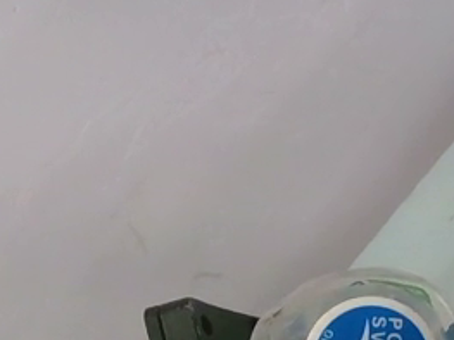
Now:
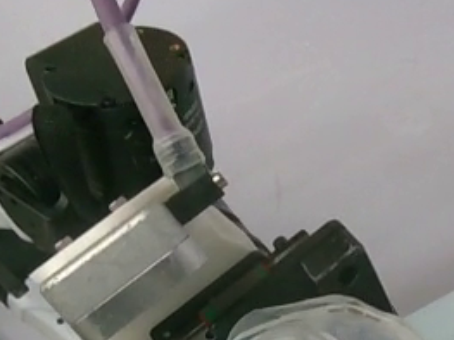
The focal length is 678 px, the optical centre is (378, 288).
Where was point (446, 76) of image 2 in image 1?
[256, 55]
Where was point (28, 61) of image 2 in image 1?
moved
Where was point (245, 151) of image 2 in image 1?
[86, 212]
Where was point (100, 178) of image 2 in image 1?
moved
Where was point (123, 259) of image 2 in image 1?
moved
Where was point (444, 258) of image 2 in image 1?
[334, 231]
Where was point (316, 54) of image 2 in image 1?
[112, 87]
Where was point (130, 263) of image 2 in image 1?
moved
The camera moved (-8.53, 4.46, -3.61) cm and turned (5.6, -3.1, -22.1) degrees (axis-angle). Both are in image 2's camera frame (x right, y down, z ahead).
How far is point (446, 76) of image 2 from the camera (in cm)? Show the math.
Same point in image 1: (256, 55)
Lens distortion: small
Without the rotation = (256, 55) rotated by (-5.6, 3.1, 22.1) degrees = (376, 106)
Shift in x = 376 - 446 = -70 px
Pixels from centre = 376 - 378 = -2 px
Depth = (focal length * move right - pixels from centre * move ahead) / shift = (678 * (-8.53) - (-2) * (-3.61)) / (-70) = (-5783.34 - 7.22) / (-70) = -5790.56 / (-70) = 82.7 cm
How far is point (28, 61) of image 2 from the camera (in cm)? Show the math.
Same point in image 1: it moved, so can't triangulate
Depth by eye ~ 26.6 cm
